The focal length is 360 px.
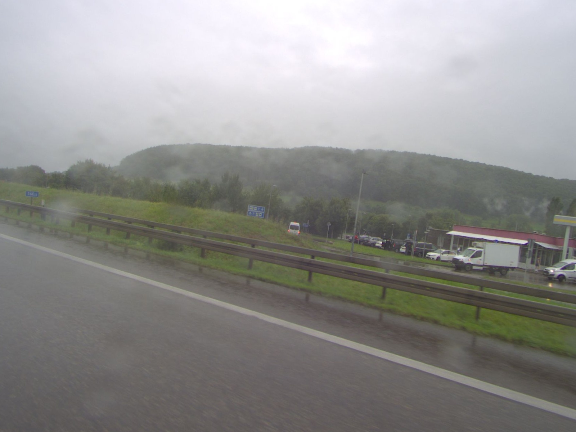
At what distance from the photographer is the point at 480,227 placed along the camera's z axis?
167ft

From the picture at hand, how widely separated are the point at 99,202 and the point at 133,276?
15618 millimetres

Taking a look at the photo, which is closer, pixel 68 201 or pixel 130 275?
pixel 130 275

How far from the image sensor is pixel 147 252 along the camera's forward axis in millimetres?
11510

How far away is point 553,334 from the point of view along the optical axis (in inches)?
305

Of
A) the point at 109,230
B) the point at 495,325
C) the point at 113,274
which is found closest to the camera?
the point at 495,325

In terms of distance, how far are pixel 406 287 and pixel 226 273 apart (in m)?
4.82

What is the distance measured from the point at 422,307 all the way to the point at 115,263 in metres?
7.30

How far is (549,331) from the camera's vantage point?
310 inches

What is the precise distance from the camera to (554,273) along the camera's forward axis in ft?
113

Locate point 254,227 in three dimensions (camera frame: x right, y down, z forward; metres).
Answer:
(-1.43, 0.49, 15.43)

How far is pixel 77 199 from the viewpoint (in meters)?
22.0

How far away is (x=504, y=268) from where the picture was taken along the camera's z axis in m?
34.3

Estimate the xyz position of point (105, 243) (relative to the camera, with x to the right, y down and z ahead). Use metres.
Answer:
(-6.68, 0.97, 13.19)

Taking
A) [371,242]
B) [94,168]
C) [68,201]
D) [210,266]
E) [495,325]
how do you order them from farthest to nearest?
[94,168]
[371,242]
[68,201]
[210,266]
[495,325]

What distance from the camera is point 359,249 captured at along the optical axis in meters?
46.3

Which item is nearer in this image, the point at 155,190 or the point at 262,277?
the point at 262,277

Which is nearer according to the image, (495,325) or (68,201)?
(495,325)

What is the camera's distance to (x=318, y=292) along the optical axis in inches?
330

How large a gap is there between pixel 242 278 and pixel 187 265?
2052mm

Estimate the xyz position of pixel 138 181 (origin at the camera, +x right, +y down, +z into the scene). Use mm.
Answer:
(-24843, -5430, 59776)

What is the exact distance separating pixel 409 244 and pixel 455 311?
39007 millimetres

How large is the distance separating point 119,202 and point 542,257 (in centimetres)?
4917
